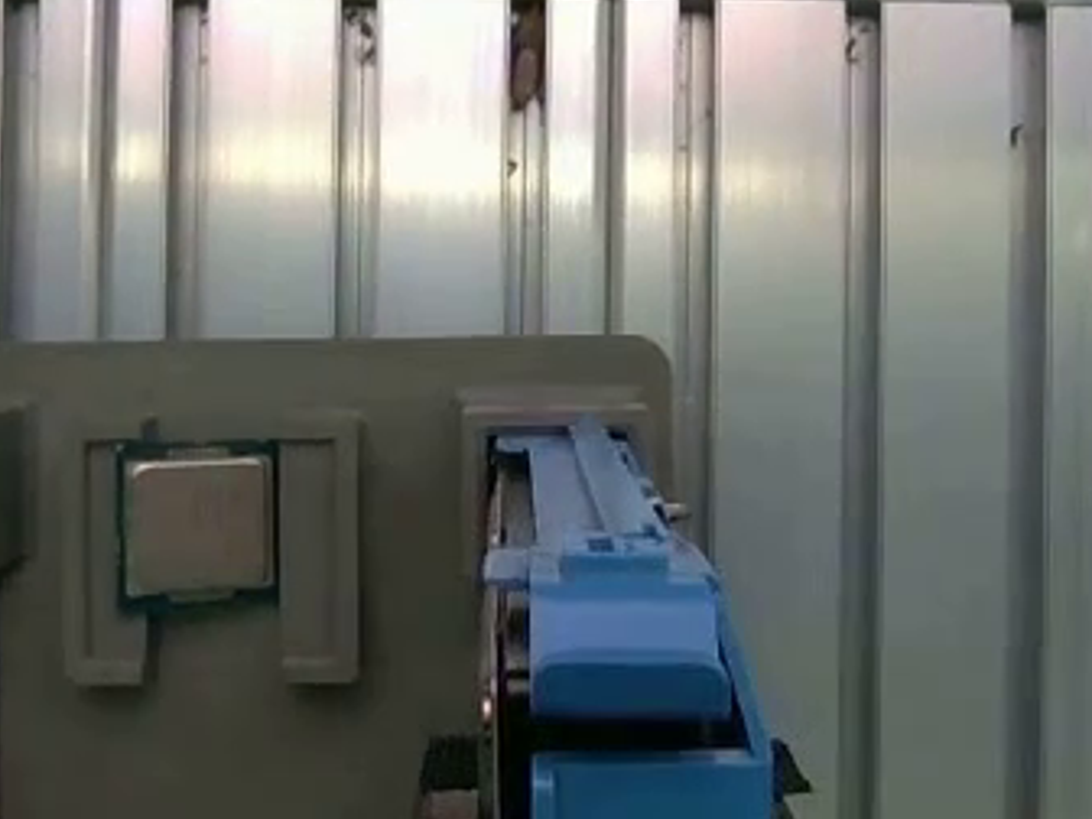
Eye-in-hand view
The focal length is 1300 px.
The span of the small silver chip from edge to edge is 32 mm.
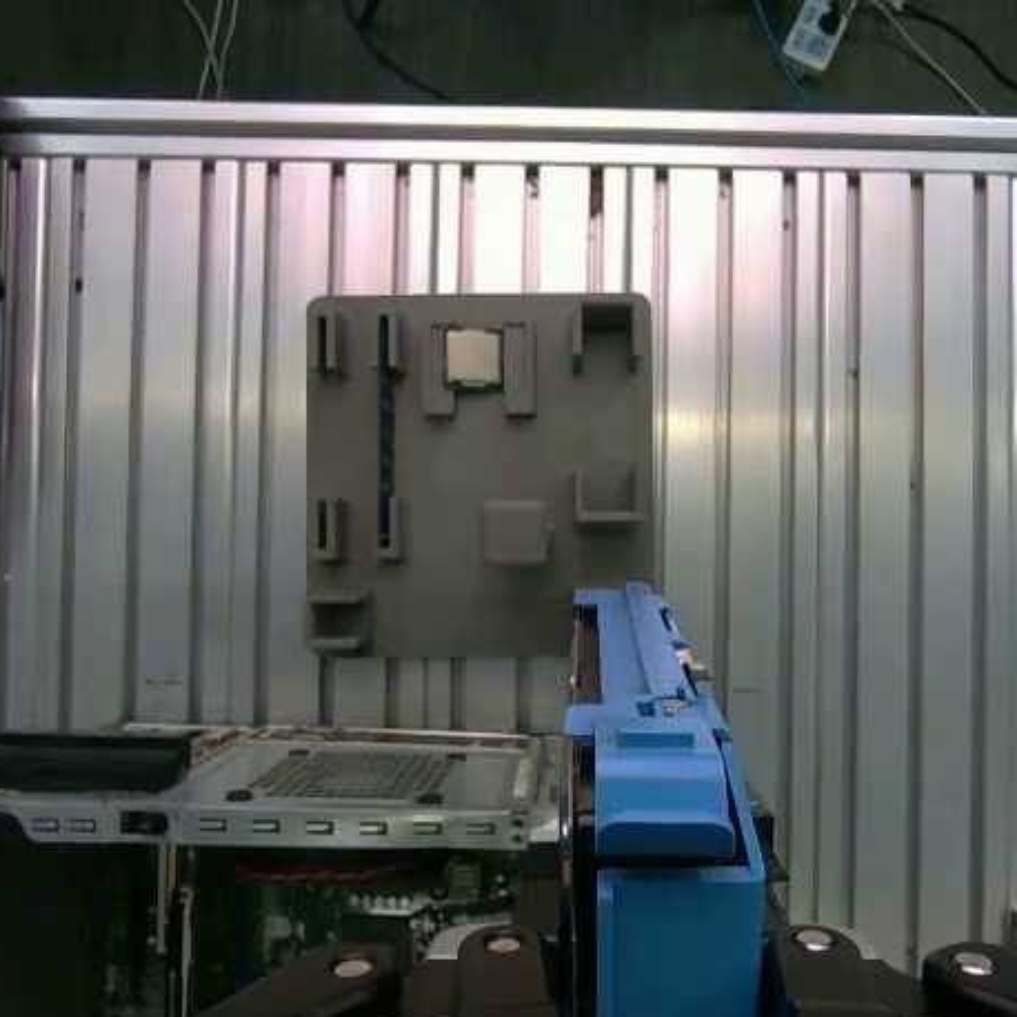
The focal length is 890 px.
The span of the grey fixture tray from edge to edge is 205 mm.
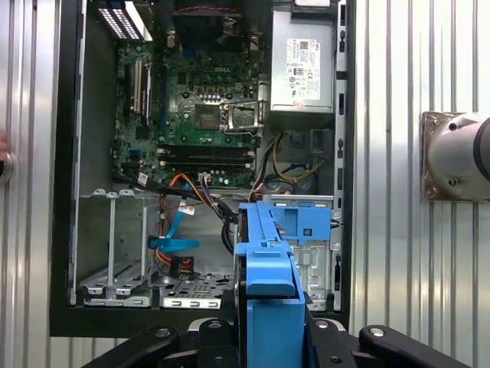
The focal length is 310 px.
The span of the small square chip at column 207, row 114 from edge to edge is 42 mm.
